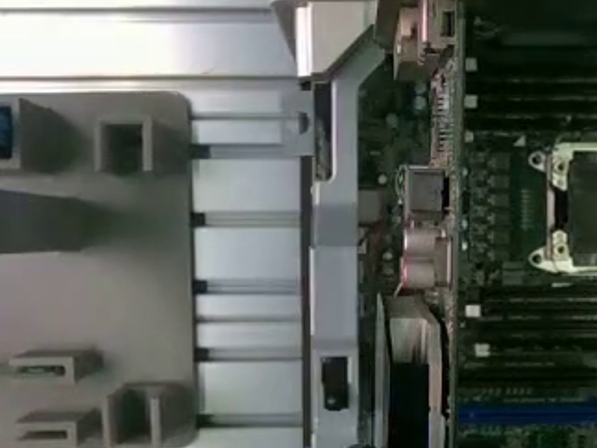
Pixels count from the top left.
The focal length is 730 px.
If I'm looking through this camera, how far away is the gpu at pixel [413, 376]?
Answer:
5.3 inches
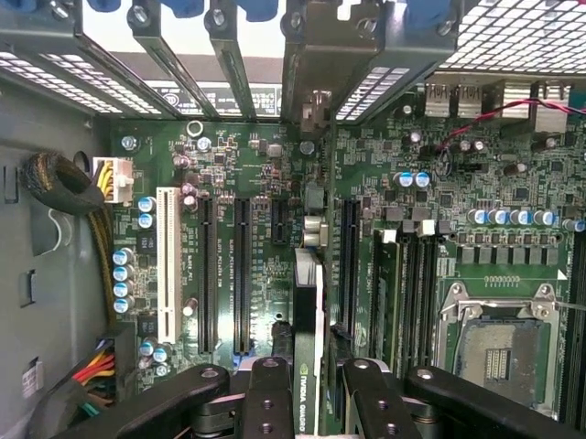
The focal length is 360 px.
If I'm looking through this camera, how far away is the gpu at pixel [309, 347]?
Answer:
5.4 inches
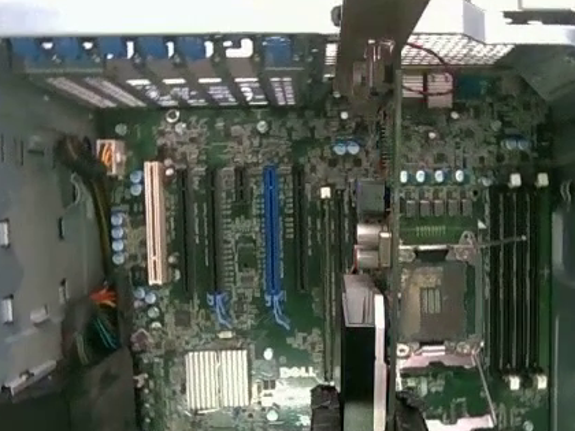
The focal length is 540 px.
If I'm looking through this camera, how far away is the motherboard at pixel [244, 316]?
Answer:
15.5 inches
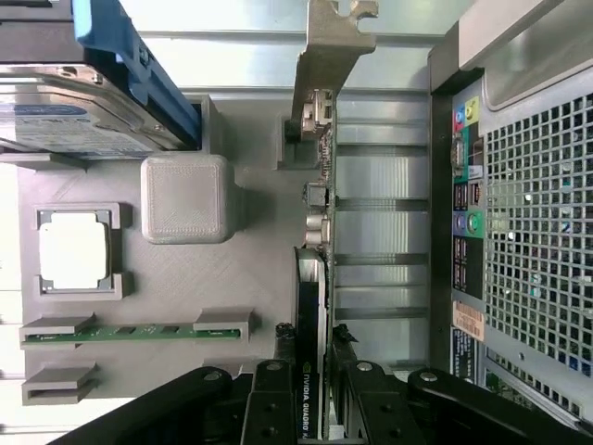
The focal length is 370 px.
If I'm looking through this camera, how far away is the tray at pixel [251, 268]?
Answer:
10.3 inches
